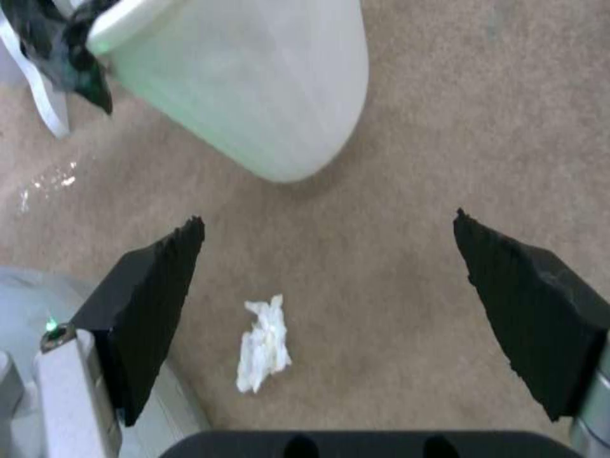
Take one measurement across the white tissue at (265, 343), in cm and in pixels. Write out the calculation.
Real size ~ 6.1 cm
Edges: (241, 341), (284, 345)
Size in the image = sqrt((284 - 241)**2 + (345 - 341)**2) = 43 px
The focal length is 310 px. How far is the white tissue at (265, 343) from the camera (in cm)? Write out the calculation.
Distance = focal length * real size / size in the image = 310 * 6.1 / 43 = 44.0 cm
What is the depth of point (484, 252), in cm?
10.4
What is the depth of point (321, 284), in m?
0.435
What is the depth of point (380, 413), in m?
0.380
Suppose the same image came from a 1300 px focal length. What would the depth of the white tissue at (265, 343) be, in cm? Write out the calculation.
Distance = focal length * real size / size in the image = 1300 * 6.1 / 43 = 184.4 cm
